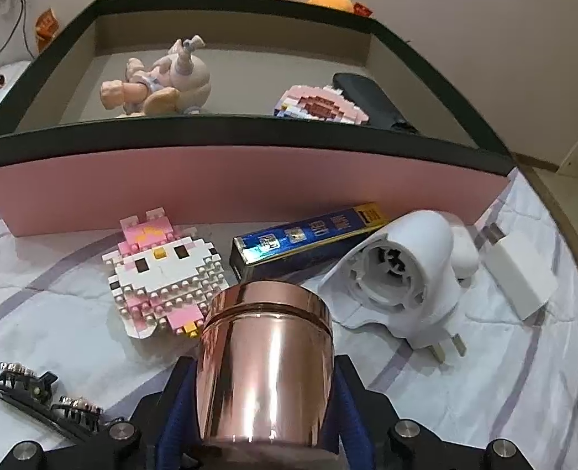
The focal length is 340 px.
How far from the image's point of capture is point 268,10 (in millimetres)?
281

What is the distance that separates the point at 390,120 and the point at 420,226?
0.439 feet

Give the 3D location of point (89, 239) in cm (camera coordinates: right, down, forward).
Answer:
(-9.3, 0.0, 14.0)

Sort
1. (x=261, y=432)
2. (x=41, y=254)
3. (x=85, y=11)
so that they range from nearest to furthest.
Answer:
(x=261, y=432)
(x=41, y=254)
(x=85, y=11)

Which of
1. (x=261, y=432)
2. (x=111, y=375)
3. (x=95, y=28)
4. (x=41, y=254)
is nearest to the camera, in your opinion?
(x=261, y=432)

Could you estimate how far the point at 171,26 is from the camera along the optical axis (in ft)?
0.873

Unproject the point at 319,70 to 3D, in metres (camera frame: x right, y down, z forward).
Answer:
(0.031, -0.158, 0.299)

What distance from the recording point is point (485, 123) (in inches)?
7.56

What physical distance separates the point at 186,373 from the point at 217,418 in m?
0.020

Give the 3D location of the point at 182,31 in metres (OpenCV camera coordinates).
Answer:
(-0.096, -0.199, 0.273)

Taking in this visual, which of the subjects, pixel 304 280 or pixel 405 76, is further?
pixel 405 76

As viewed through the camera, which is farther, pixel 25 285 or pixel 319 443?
pixel 25 285

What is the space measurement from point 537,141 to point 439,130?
8.338 feet

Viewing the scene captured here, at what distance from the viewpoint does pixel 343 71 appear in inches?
12.31

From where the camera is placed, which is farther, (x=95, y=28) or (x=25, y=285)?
(x=95, y=28)

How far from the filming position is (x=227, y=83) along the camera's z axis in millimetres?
246

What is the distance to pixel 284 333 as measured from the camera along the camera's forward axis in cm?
9.3

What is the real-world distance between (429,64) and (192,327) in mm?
263

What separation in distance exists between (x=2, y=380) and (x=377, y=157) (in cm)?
18.3

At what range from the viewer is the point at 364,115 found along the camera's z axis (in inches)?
8.18

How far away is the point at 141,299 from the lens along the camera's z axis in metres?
0.110

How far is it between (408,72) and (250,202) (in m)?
0.212

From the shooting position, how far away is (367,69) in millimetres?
326
